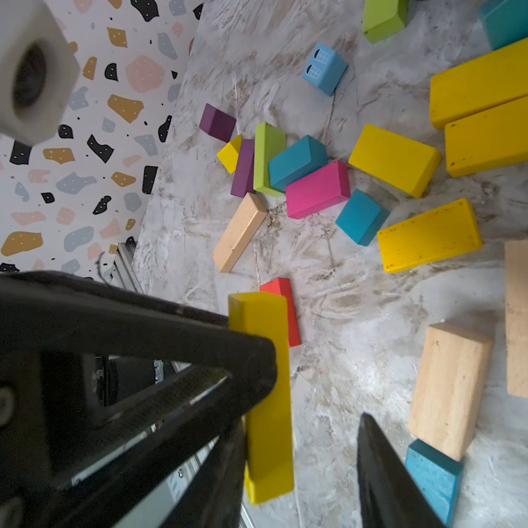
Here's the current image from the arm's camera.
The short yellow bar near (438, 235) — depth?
18.1cm.
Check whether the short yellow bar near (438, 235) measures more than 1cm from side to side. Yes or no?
Yes
